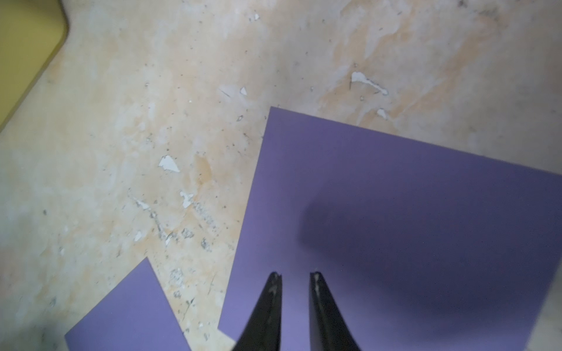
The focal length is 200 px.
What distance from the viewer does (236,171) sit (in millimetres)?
129

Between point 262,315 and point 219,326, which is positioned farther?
point 219,326

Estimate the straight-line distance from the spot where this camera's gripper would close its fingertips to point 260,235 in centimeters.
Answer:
3.6

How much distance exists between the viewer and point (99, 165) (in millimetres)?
175

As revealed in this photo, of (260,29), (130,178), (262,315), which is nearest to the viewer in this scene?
(262,315)

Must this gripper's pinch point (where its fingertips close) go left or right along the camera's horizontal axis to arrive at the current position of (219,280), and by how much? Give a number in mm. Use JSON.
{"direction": "left", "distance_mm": 49}

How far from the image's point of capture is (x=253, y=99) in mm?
125

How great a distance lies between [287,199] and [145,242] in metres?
0.13

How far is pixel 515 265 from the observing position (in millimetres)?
85

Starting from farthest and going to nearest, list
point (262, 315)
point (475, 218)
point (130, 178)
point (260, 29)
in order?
point (130, 178) > point (260, 29) > point (475, 218) > point (262, 315)

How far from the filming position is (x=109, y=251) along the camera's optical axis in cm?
17.2

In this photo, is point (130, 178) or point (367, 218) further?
point (130, 178)

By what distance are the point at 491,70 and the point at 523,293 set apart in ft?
0.30

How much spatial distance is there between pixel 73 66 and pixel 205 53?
15.4cm

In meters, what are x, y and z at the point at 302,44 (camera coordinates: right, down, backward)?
(0.007, -0.069, -0.115)

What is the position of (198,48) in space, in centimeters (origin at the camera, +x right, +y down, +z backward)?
(-6.4, -8.1, -13.9)

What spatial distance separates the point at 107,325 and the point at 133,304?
4.1 centimetres

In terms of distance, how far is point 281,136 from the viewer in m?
0.12

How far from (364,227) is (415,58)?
0.272 ft

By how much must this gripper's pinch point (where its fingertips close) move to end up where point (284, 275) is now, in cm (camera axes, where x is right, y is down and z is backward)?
(-0.4, 0.8, -2.3)

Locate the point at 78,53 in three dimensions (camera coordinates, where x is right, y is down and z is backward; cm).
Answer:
(-19.8, -10.2, -18.3)

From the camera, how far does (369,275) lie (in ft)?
0.34

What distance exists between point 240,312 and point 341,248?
80mm

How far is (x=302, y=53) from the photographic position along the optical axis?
0.377ft

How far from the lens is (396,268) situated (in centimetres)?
10.0

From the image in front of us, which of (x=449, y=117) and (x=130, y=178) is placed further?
(x=130, y=178)

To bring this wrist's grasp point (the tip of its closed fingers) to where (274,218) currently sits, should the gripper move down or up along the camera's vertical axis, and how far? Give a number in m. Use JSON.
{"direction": "up", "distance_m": 0.024}
